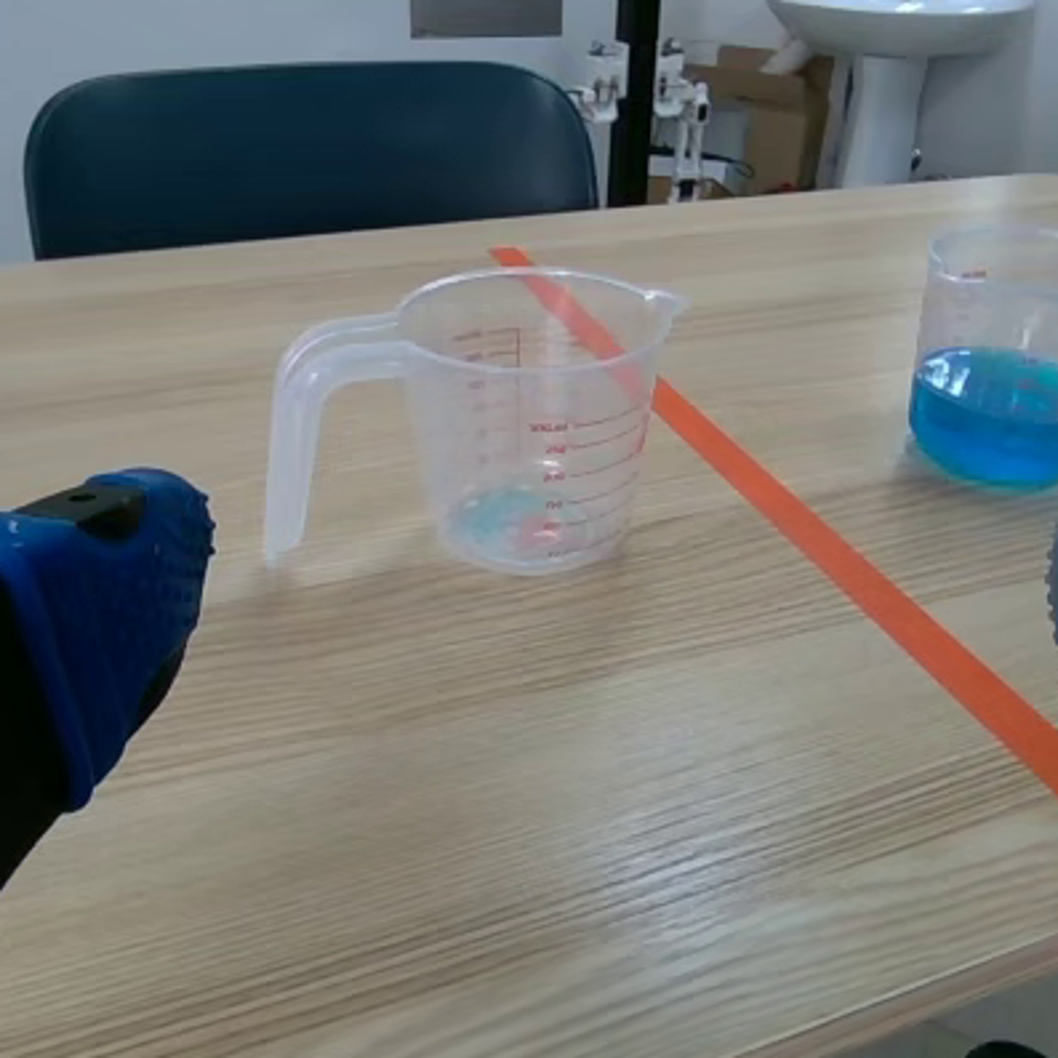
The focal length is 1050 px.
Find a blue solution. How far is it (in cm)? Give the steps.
Position in the image: (1006, 417)
Opposite edges: (990, 481), (1023, 351)
Apparent size = √((1023 − 990)² + (481 − 351)²) = 134 px
Actual size ≈ 5.5 cm
Depth = focal length × actual size / apparent size = 1050 × 5.5 / 134 = 43.1 cm
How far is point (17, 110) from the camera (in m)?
1.84
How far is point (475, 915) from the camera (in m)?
0.25
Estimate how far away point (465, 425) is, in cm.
33.3
